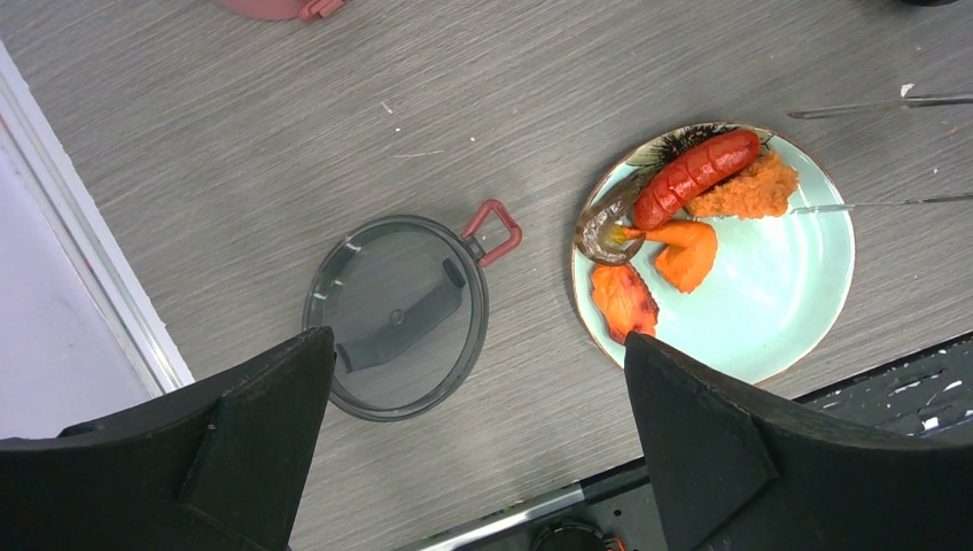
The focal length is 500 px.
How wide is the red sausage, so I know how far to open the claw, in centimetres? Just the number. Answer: 2.9
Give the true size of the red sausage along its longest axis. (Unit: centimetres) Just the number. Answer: 9.2
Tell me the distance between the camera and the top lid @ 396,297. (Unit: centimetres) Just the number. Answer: 38.9
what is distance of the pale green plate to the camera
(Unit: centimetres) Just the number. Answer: 37.2
